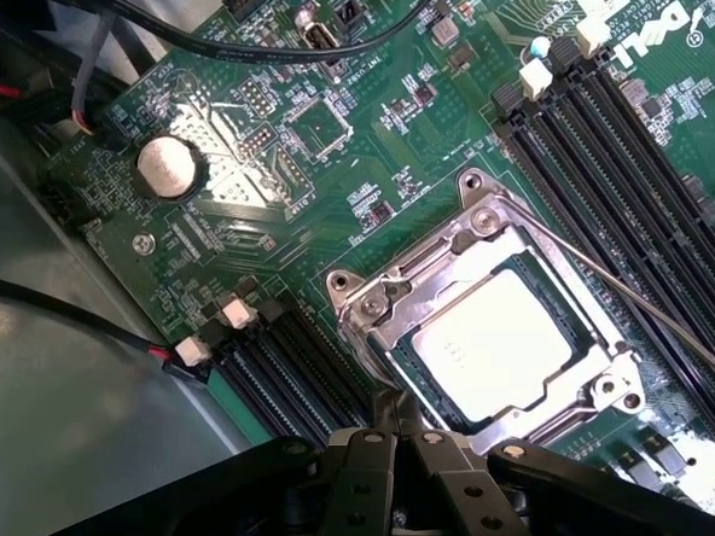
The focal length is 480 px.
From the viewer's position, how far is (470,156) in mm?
157

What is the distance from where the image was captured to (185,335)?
6.64 inches

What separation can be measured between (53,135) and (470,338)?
0.17m

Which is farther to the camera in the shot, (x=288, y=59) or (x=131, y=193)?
(x=131, y=193)

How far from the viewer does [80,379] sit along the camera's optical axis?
15.4 cm

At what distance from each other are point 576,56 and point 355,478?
0.414 feet

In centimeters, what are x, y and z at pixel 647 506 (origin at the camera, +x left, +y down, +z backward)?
(-4.8, 4.0, -7.8)

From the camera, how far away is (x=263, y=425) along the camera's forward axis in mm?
166

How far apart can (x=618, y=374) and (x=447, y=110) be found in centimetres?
10.5

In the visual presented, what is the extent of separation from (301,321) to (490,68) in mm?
104

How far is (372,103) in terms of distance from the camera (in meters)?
0.16

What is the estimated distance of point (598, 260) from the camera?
0.508 feet

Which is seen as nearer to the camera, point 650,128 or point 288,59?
point 288,59

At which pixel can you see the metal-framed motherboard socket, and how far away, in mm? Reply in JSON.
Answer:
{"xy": [373, 298], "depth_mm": 157}

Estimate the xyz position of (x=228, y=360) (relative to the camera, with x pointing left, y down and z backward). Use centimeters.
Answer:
(4.4, 3.2, -16.1)

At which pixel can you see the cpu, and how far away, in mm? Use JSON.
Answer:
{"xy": [499, 342], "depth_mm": 155}

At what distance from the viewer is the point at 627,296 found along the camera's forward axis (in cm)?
13.9

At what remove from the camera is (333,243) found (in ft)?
0.53

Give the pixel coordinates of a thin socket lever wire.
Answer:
(635, 297)
